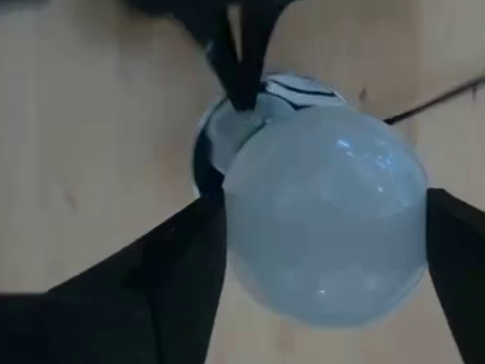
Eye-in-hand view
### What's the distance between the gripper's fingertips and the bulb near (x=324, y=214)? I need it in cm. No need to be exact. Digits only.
1

